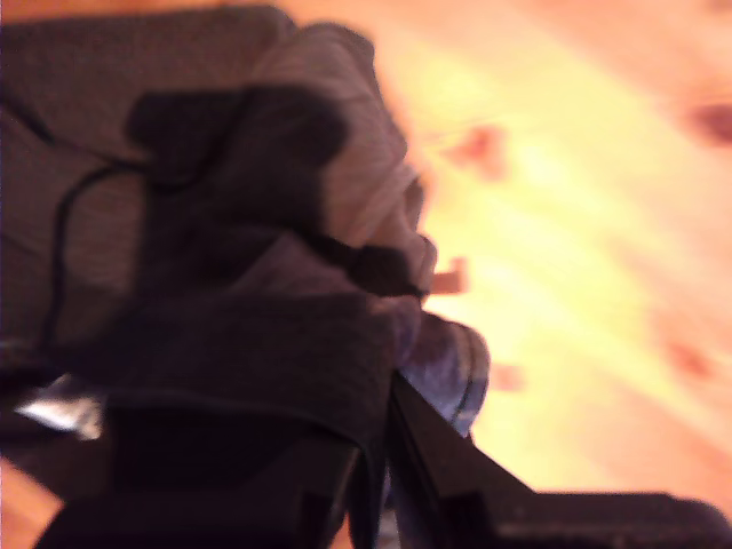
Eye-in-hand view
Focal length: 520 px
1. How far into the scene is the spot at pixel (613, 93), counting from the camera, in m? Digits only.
0.29
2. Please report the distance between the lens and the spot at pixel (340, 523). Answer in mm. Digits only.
79
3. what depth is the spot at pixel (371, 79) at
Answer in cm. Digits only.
28
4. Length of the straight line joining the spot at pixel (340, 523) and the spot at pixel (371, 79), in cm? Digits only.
24
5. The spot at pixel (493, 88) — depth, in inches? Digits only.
11
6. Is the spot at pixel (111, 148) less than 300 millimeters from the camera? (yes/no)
yes
